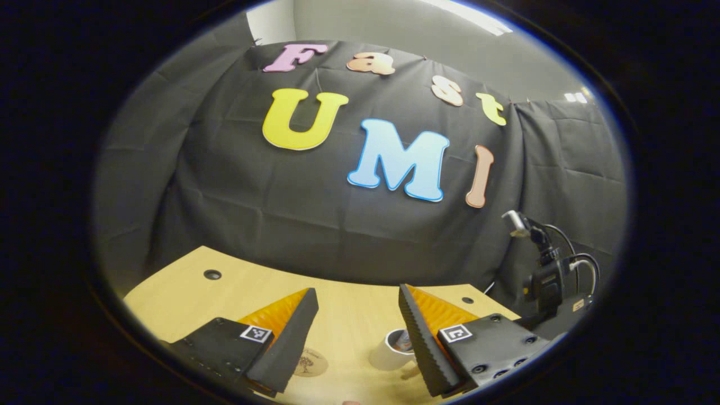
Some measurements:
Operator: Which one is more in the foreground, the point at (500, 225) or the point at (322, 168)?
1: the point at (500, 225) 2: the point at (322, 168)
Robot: 2
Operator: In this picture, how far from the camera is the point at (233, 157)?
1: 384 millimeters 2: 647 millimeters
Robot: 2
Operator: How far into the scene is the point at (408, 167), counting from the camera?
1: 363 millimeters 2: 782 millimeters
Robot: 2
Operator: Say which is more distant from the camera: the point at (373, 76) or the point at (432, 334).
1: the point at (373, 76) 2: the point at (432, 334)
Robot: 1
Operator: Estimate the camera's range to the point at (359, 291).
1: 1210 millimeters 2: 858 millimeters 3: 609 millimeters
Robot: 3
